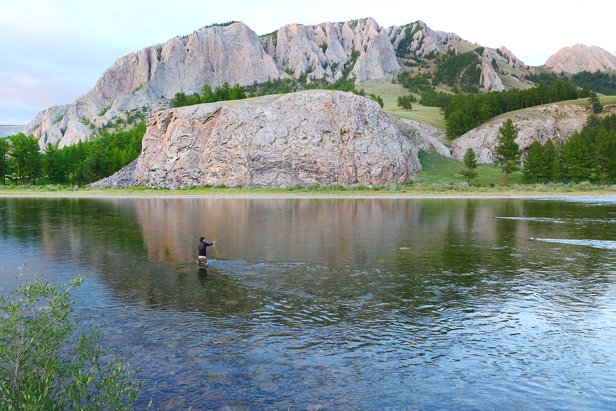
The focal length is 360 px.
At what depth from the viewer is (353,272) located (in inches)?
596

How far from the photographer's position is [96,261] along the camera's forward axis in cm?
1703

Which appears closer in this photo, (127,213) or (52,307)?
(52,307)

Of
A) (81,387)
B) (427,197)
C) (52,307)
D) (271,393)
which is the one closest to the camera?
(81,387)

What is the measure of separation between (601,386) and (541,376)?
3.18 ft

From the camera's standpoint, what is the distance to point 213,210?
42.1m

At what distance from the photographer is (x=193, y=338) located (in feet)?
29.2

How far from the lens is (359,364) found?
25.2 feet

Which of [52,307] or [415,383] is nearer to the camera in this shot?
[52,307]

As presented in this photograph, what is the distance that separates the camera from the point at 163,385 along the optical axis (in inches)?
271

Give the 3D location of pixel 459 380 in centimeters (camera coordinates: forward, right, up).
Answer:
(705, 295, -341)

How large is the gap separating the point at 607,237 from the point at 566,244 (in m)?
4.61

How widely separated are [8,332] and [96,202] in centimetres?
5847

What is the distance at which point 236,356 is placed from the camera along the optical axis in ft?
26.4

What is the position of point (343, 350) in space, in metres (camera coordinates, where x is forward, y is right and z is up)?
(8.26, 0.80, -3.29)

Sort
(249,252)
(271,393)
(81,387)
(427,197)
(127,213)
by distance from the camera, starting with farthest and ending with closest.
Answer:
1. (427,197)
2. (127,213)
3. (249,252)
4. (271,393)
5. (81,387)

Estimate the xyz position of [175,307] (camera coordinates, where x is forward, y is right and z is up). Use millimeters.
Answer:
(11109, -4050, -3136)

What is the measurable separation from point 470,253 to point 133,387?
16903mm

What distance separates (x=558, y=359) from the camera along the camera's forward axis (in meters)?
7.86

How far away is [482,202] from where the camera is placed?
54.4 meters

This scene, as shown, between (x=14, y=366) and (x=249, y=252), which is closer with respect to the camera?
(x=14, y=366)

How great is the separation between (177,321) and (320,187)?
2705 inches

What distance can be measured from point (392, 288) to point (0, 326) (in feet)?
35.4
